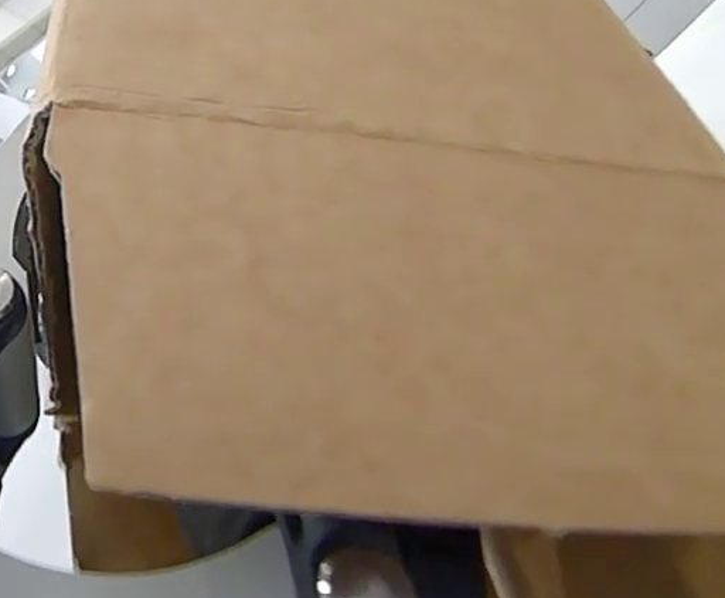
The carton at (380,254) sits 0.08 m from the camera.
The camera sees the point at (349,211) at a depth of 0.08 m.
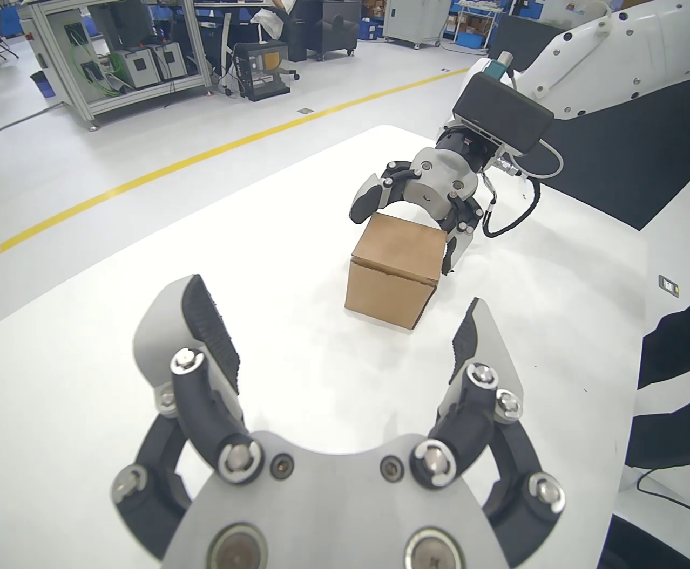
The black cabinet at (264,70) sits 2.38 m from the camera.
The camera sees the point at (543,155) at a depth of 0.89 m.
